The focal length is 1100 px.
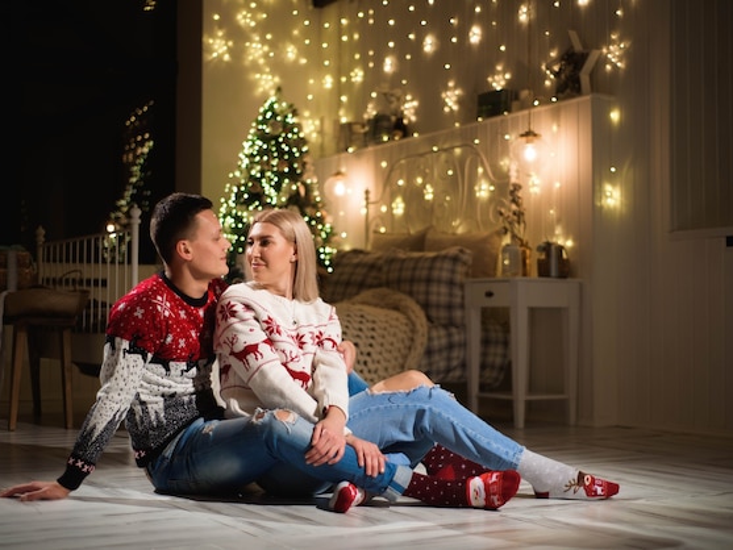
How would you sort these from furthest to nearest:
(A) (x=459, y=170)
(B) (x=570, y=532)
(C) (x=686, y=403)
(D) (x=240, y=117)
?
(D) (x=240, y=117) > (A) (x=459, y=170) > (C) (x=686, y=403) > (B) (x=570, y=532)

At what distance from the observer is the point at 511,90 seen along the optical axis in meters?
6.08

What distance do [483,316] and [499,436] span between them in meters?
3.31

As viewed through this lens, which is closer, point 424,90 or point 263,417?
point 263,417

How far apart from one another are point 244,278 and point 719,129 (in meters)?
2.72

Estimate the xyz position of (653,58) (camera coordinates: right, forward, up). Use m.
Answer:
(1.38, 5.31, 1.04)

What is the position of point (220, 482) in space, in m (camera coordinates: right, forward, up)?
(-0.37, 2.77, -0.52)

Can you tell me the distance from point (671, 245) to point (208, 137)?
11.2ft

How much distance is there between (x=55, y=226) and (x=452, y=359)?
330cm

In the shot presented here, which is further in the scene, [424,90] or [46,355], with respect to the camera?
[424,90]

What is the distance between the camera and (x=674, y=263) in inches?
205

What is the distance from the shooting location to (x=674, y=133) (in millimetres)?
5263

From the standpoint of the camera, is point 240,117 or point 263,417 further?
point 240,117

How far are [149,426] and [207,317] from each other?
31 cm

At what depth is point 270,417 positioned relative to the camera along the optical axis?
2.56 meters

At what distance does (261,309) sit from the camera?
2707 millimetres

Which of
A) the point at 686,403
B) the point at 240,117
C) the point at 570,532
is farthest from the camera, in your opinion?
the point at 240,117

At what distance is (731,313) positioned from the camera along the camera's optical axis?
4.89m

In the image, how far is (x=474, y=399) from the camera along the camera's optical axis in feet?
17.9

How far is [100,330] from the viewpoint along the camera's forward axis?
5421 mm

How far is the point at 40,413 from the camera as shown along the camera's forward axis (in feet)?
19.3

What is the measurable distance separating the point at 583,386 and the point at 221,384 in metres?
2.96

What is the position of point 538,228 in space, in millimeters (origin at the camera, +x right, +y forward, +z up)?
(892, 5710, 242)
